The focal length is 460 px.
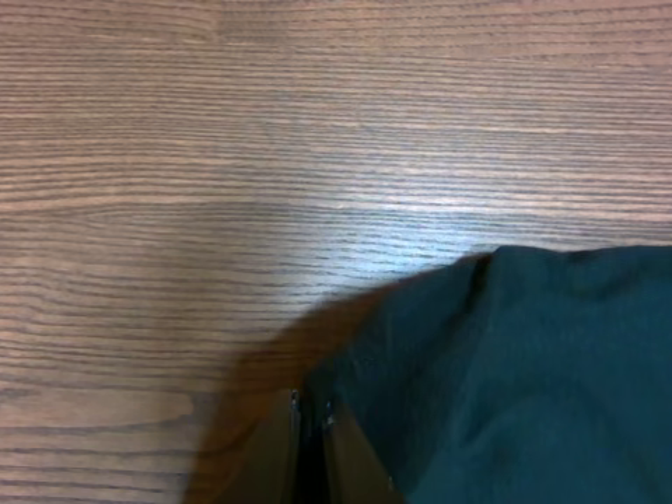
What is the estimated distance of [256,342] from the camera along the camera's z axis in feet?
0.678

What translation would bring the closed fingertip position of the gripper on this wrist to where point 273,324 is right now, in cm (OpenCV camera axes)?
(-2.3, -0.1, 11.3)

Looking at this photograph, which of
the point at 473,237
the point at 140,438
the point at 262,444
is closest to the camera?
the point at 262,444

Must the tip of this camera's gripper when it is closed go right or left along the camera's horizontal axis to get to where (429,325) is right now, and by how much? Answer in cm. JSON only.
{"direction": "right", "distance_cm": 4.7}

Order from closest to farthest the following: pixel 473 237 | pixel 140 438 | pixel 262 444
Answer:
pixel 262 444 < pixel 140 438 < pixel 473 237

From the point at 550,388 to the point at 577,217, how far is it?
0.274 ft

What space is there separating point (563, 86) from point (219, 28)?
17.7 cm

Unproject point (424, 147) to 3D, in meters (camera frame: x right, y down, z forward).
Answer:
(0.043, -0.051, 0.226)

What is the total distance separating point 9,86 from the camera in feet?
0.696

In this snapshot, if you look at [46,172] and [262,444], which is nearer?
[262,444]

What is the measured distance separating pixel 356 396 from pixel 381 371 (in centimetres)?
1.6

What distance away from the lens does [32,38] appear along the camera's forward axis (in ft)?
0.710

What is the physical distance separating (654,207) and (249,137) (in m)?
0.203

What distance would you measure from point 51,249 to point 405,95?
0.185 meters

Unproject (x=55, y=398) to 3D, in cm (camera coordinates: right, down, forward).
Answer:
(-12.6, 6.5, 19.5)

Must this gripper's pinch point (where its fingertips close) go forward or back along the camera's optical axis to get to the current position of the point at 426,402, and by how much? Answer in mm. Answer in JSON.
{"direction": "forward", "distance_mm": 105}

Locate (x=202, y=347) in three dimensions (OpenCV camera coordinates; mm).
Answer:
(-61, 44, 204)

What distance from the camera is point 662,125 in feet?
0.783

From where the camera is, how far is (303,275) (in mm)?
213

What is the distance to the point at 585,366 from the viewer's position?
0.210 m

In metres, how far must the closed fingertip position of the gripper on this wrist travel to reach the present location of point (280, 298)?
0.118

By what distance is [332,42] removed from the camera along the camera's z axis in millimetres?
229

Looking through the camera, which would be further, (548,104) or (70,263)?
(548,104)

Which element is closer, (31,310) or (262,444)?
(262,444)

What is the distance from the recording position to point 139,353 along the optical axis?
20.1 centimetres

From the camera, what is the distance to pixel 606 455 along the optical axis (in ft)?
0.683

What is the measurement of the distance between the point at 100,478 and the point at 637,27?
34.4 cm
